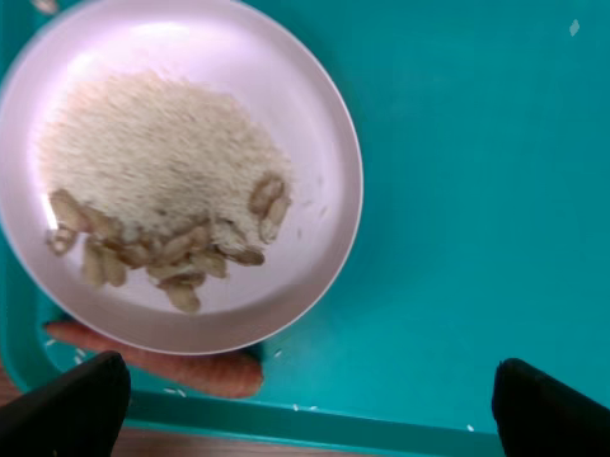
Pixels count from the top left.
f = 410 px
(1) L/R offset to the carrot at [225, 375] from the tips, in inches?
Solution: left by 1.9 inches
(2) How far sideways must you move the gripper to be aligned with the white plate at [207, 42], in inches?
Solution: left by 2.0 inches
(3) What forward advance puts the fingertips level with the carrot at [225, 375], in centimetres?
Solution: 10.3 centimetres
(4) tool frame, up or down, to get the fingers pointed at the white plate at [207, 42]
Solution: up
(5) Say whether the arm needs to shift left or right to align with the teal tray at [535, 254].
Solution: right
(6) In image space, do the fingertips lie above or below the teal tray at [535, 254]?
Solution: below
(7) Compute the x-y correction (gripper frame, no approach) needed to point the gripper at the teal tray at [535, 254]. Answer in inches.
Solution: right by 5.2 inches, then down by 1.9 inches
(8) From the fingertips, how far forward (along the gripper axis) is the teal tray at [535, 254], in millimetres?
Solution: 143 millimetres
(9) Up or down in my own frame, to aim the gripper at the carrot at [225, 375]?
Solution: down
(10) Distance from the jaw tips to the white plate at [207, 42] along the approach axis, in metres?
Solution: 0.153 metres
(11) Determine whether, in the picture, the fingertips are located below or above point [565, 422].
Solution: above
